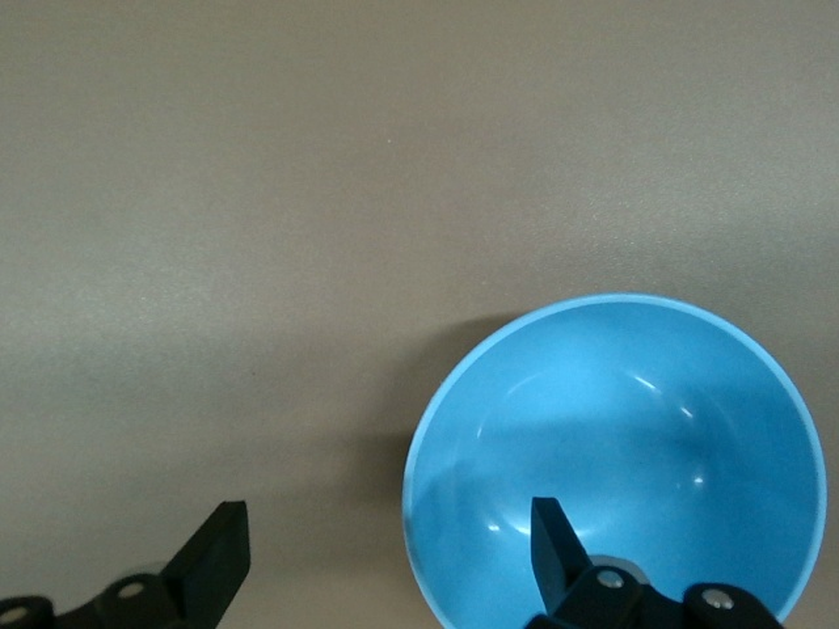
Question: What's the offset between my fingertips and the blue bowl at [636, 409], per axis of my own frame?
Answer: 0.097 metres to the right / 0.022 metres up / 0.043 metres forward.

